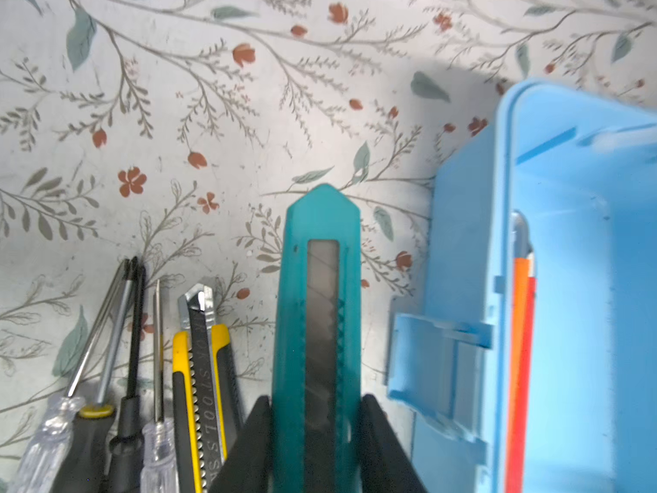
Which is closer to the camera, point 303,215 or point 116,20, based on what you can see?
point 303,215

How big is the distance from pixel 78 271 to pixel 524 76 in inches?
13.01

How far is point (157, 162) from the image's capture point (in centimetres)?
17.2

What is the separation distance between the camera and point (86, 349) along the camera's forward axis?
14.5 cm

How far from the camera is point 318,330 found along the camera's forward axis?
0.084 meters

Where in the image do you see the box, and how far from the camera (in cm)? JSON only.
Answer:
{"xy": [464, 256], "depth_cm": 15.1}

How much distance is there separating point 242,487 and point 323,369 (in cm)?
3.2

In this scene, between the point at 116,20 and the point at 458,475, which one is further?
the point at 116,20

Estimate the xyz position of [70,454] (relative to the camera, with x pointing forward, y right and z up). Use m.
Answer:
(0.134, -0.125, -0.094)

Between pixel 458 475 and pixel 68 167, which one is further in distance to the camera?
pixel 68 167

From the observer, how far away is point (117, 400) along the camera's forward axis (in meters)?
0.154

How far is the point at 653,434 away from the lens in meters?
0.189

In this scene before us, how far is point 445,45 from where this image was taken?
222mm

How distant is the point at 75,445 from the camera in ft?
0.441

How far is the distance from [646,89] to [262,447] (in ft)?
1.226

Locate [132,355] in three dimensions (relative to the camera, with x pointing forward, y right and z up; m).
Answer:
(0.153, -0.107, -0.055)

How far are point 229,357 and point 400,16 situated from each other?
24.9 cm

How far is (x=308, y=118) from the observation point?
19.4 centimetres

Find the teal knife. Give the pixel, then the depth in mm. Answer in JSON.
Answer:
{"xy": [320, 301], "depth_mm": 86}
